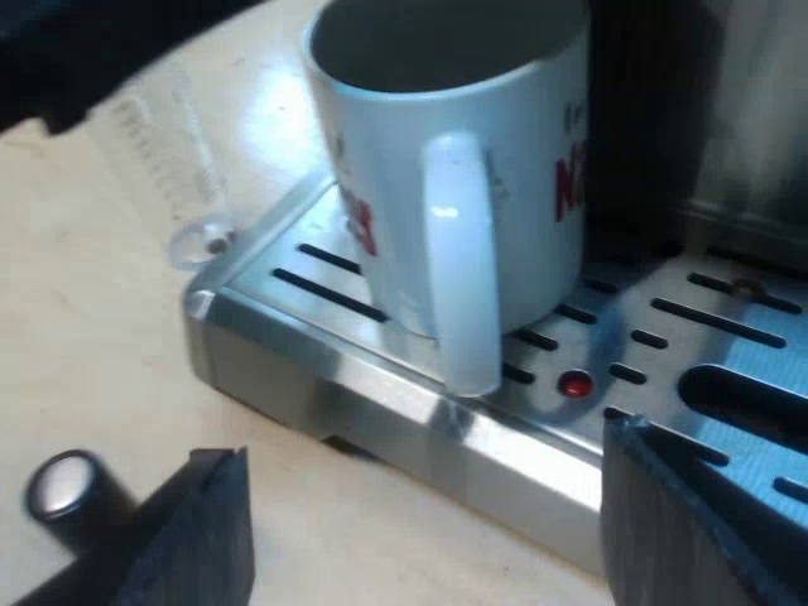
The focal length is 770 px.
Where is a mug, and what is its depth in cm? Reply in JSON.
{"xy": [450, 101], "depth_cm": 19.2}
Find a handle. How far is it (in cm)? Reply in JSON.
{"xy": [461, 251], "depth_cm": 18.1}
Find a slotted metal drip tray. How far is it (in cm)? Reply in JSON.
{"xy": [669, 322], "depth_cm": 25.2}
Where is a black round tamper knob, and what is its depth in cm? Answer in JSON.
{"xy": [73, 498], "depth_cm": 22.7}
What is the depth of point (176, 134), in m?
0.35
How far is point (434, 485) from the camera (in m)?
0.26
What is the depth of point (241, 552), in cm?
11.4
